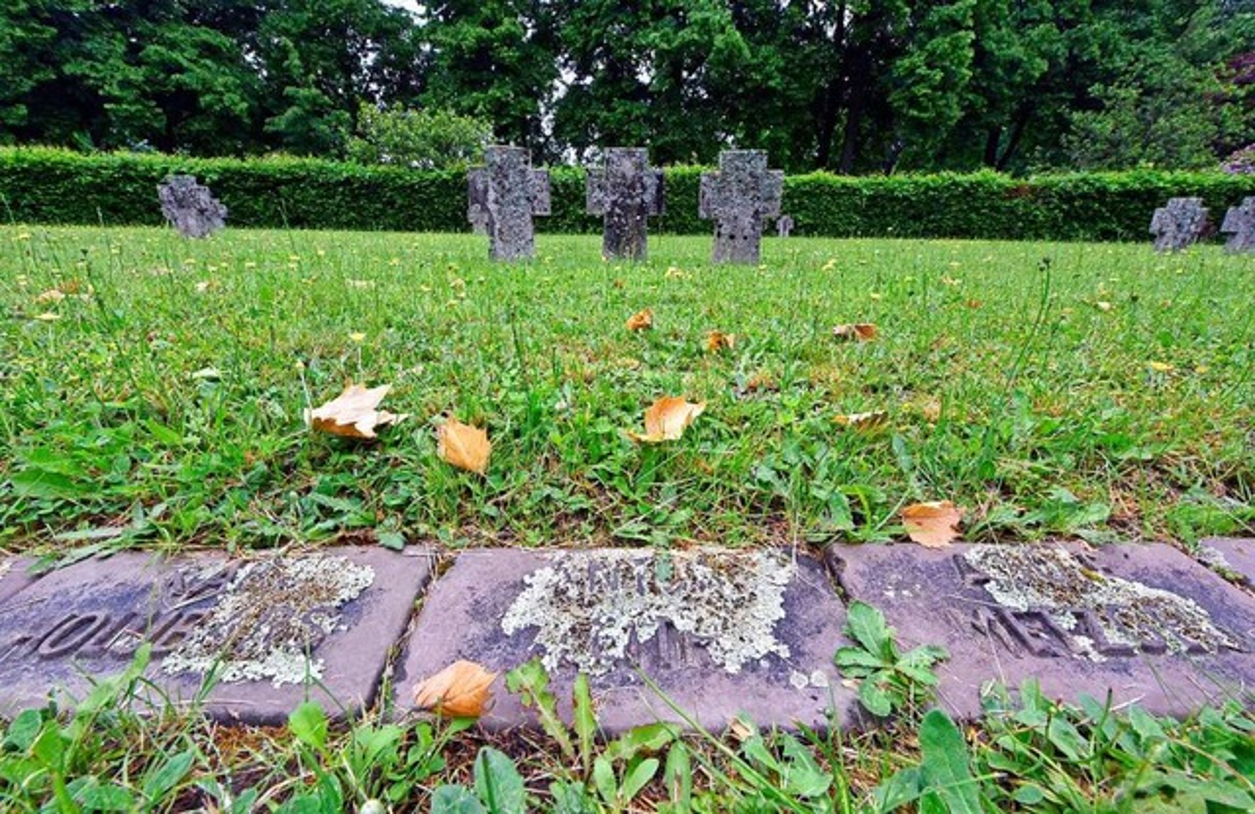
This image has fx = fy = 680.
How far does the camera sit from the dry fallen leaf at x=353, y=412? Answer in millimetres. Format: JSON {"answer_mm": 964}
Could you estimate how far the flat stone grave marker at x=638, y=632 is from the camera? Answer in millimetres. Format: JSON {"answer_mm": 727}
Judge whether the spot at x=726, y=497 lies more than 1500 mm away from the camera. Format: JSON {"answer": false}
Which one is more in the foreground, the spot at x=716, y=475 or the spot at x=861, y=687? Format: JSON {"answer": "spot at x=861, y=687"}
Where along the depth axis is the spot at x=740, y=691, counting from the camera? Answer in millimetres. Format: JSON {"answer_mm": 680}
